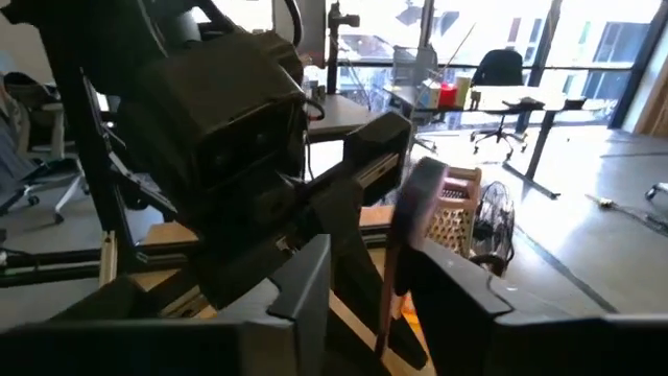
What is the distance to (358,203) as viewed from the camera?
0.162 m

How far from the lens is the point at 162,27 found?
0.147m

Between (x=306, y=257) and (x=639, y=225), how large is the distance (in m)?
3.449

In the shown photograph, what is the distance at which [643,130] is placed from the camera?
4520 mm

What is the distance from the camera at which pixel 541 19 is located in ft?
12.781

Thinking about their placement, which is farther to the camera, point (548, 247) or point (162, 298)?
point (548, 247)

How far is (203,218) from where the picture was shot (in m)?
0.153

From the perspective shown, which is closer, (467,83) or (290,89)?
(290,89)

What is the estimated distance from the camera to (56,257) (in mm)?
701

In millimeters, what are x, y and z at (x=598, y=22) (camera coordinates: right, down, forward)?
(3138, -2014, 4064)

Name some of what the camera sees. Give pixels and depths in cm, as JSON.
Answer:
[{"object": "thin reddish handle", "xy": [386, 298], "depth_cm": 11.2}]

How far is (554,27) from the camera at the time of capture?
3954 mm

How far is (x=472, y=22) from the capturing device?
145.38 inches

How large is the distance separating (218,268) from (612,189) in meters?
3.933

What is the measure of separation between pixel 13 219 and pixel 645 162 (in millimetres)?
5944

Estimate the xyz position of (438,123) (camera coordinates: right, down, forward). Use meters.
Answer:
(1.235, -0.807, 4.236)

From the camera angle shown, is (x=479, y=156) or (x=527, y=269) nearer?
(x=527, y=269)

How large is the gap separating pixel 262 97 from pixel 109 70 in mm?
78
